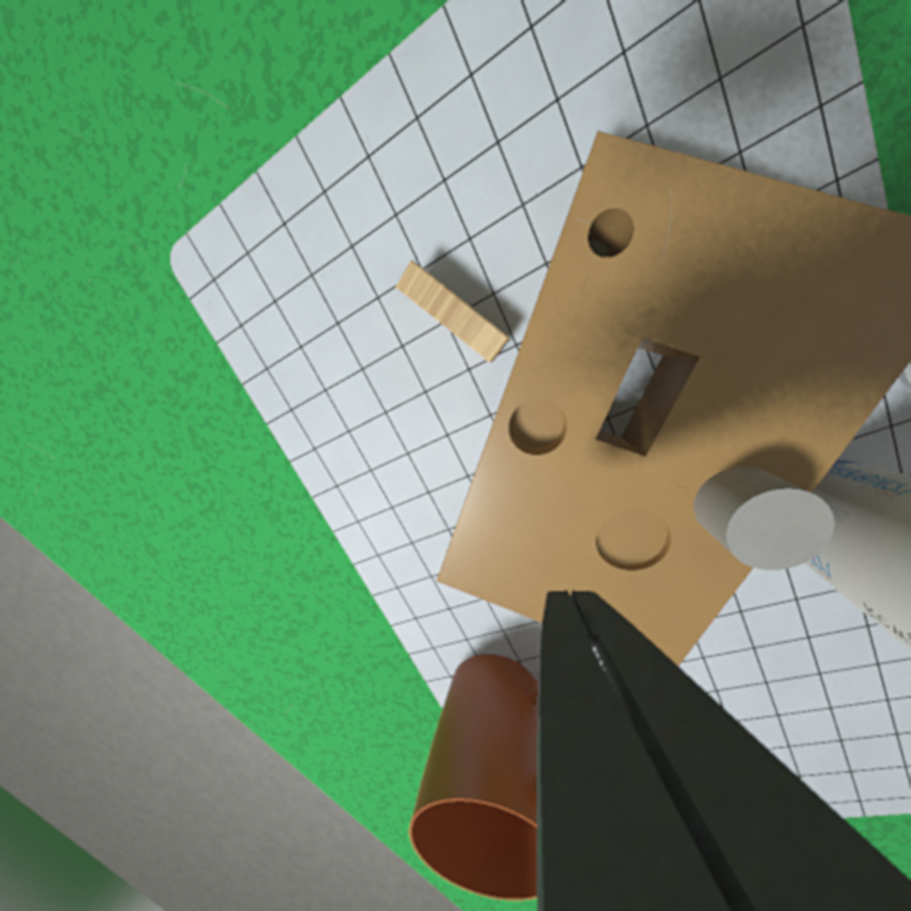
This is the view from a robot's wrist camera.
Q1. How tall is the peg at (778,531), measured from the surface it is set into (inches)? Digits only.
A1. 0.9

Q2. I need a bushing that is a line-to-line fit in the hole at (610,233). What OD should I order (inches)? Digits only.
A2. 0.6

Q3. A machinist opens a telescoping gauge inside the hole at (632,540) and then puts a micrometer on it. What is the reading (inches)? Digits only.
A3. 1.2

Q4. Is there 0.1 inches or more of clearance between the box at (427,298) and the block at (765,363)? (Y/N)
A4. Y.

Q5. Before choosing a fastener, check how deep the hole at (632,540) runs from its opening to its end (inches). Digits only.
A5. 0.2

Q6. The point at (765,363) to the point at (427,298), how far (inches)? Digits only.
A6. 5.3

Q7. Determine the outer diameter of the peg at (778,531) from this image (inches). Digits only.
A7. 1.3

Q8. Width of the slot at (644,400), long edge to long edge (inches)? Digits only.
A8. 0.9

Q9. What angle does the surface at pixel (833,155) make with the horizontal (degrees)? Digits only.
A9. 0

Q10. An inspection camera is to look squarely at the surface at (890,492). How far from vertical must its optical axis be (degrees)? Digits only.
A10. 87

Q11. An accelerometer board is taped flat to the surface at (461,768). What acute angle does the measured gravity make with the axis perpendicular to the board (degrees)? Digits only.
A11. 88

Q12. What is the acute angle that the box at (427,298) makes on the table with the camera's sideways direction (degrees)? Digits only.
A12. 37

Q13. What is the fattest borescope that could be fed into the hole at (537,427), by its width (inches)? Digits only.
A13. 1.0

